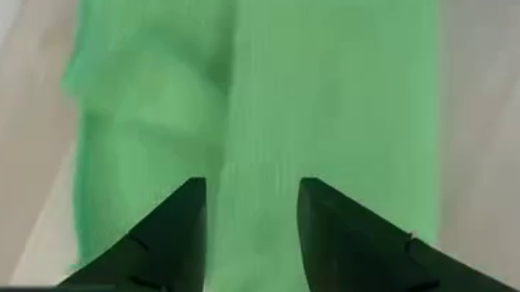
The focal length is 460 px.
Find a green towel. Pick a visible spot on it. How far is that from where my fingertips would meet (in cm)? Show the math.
Where the fingertips would meet: at (251, 207), depth ≈ 11.0 cm
Green towel: at (250, 80), depth ≈ 17.0 cm
Ahead = object depth - fingertip depth = 17.0 - 11.0 = 6.0 cm
Right of the fingertips ≈ 0.5 cm
Down from the fingertips ≈ -3.6 cm
Distance = √(ahead² + right² + down²) = √(6.0² + 0.5² + (-3.6)²) = 7.0 cm
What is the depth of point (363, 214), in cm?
8.3
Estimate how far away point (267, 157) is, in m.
0.167
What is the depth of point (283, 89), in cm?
16.8
